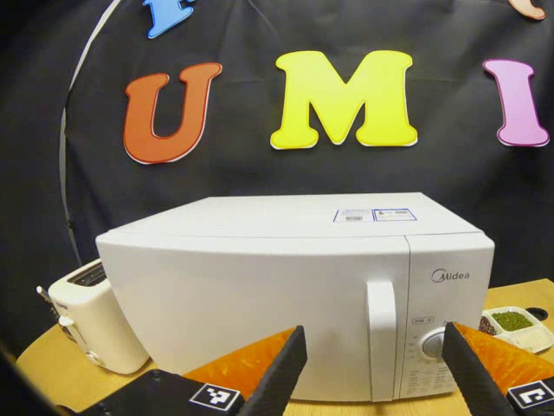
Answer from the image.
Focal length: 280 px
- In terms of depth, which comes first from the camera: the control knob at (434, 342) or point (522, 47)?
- The control knob at (434, 342)
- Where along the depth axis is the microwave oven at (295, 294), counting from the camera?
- 8.3 inches
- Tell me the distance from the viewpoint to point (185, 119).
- 25.7 inches
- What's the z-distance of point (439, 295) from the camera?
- 7.3 inches
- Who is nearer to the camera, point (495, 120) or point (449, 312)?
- Point (449, 312)
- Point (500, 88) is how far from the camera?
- 18.2 inches
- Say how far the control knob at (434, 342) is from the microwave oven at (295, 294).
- 5.5 inches
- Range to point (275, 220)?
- 11.8 inches
